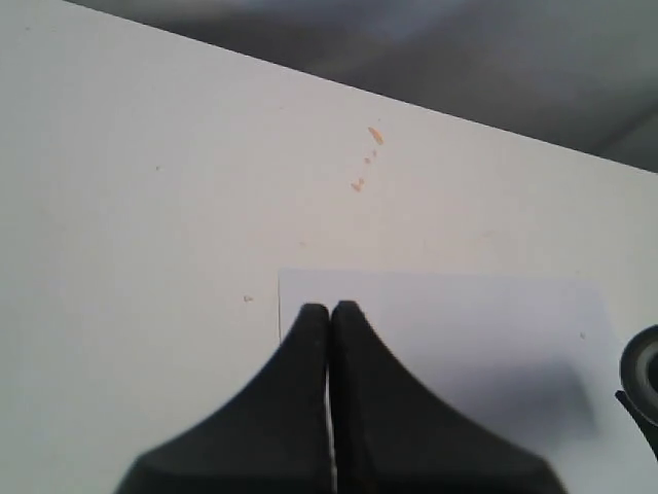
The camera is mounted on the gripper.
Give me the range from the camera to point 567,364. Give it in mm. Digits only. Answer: 423
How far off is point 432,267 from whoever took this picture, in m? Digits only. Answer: 0.435
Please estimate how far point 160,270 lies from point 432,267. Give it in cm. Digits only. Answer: 22.1
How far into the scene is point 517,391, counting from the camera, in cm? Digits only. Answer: 40.0
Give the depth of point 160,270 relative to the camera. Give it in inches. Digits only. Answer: 14.5
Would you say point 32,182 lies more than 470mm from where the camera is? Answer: no
